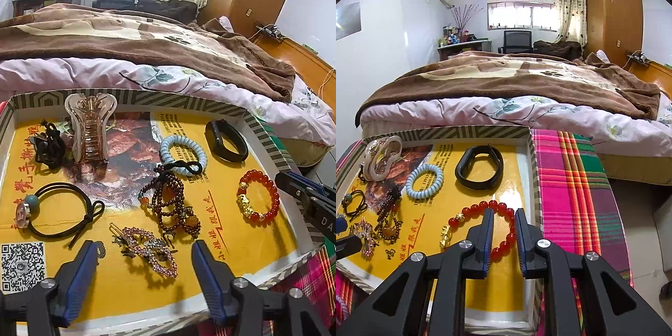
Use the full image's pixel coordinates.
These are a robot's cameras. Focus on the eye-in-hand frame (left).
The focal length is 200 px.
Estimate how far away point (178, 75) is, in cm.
47.3
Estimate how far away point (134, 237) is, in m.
0.148
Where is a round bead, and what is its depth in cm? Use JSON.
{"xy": [32, 203], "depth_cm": 13.4}
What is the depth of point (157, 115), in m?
0.243
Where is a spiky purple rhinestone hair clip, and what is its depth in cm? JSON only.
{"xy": [148, 250], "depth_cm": 14.2}
